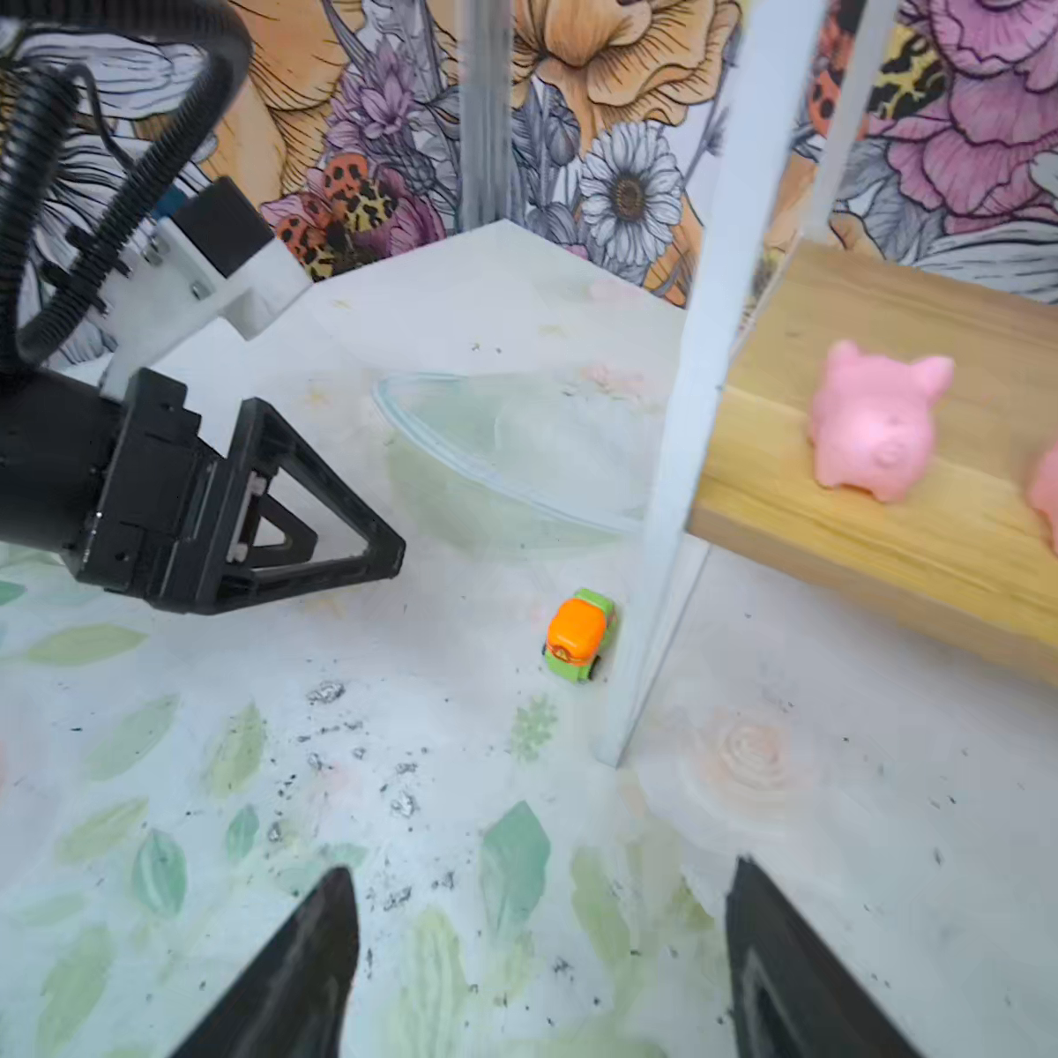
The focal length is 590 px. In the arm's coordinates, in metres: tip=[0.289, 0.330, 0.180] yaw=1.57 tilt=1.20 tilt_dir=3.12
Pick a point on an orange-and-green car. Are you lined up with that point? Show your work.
Orange-and-green car: pixel (585, 622)
Spot straight below the gripper: (517, 1029)
Offset right in the picture ~ 0.031 m
Offset up in the picture ~ 0.150 m
Picture right, in the arm's axes = (cos(yaw), sin(yaw)) = (cos(1.57), sin(1.57)) = (0.001, 1.000)
Picture up, in the arm's axes = (-sin(yaw), cos(yaw)) = (-1.000, 0.001)
Move = offset right * picture right + offset up * picture up = 0.031 * (0.001, 1.000) + 0.150 * (-1.000, 0.001) = (-0.150, 0.031) m
Goal = tip + move = (0.289, 0.330) + (-0.150, 0.031) = (0.139, 0.361) m
Distance to move = sqrt((-0.150)**2 + 0.031**2) = 0.153 m
Lined up (within 0.02 m)? 0.153 >= 0.02, so no
